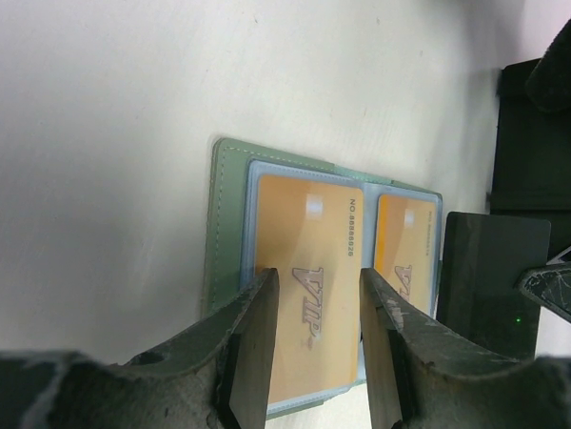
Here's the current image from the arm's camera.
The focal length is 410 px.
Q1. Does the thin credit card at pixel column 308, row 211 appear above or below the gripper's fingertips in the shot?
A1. above

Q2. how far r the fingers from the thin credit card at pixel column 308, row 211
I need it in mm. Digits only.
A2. 30

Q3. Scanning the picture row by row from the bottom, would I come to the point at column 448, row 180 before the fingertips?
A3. no

